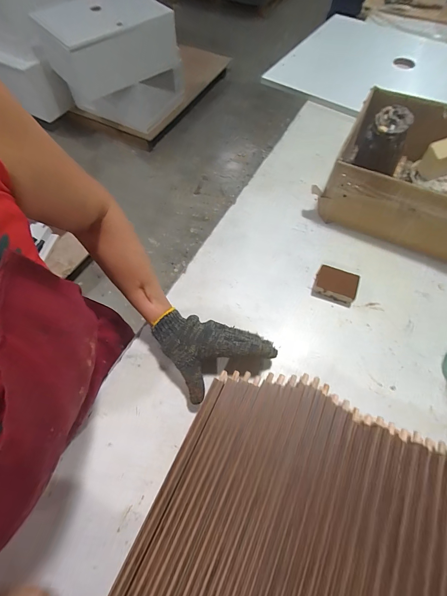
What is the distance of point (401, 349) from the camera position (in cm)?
47.2

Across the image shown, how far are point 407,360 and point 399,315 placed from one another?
0.256 ft

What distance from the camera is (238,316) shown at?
1.655ft

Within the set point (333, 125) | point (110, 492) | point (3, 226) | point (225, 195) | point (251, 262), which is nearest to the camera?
point (3, 226)

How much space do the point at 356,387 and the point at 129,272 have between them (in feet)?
1.248

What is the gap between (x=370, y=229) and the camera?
56.4cm

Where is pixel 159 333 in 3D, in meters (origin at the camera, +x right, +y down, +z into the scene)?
(-0.095, 0.053, 0.434)

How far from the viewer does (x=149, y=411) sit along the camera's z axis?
43.3 centimetres

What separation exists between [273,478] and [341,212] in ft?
1.542

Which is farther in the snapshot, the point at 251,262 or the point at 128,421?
the point at 251,262

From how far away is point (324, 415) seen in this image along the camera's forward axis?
37.9 centimetres

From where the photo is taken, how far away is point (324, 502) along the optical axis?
342 millimetres

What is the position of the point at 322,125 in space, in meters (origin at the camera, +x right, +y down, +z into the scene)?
(0.250, -0.437, 0.739)

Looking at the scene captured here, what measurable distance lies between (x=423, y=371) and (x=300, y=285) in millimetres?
232

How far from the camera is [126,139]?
2.059 metres

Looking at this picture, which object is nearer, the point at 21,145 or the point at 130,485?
the point at 21,145

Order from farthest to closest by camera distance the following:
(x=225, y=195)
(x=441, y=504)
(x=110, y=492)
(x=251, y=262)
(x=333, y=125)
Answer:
1. (x=225, y=195)
2. (x=333, y=125)
3. (x=251, y=262)
4. (x=110, y=492)
5. (x=441, y=504)

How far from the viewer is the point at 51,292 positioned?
0.765 feet

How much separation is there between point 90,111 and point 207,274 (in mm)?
2296

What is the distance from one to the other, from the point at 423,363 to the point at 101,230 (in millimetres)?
519

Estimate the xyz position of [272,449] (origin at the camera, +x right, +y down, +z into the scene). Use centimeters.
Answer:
(6.2, 19.1, 36.9)

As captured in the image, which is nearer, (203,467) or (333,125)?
(203,467)

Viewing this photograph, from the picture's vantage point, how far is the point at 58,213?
0.317 metres
